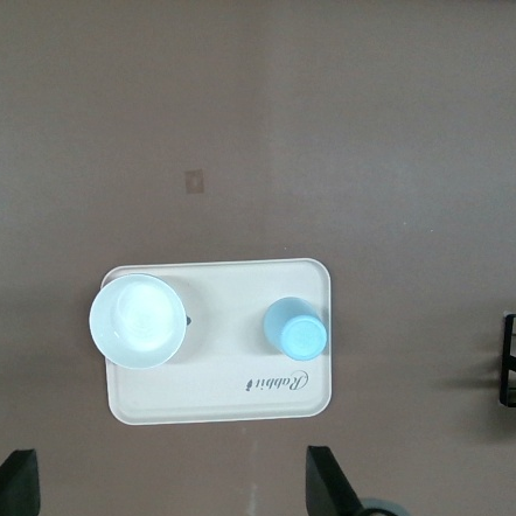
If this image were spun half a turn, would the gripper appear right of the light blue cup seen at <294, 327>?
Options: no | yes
yes
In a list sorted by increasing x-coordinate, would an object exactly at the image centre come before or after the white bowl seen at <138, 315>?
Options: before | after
after
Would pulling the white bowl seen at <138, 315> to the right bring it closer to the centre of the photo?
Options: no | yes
yes
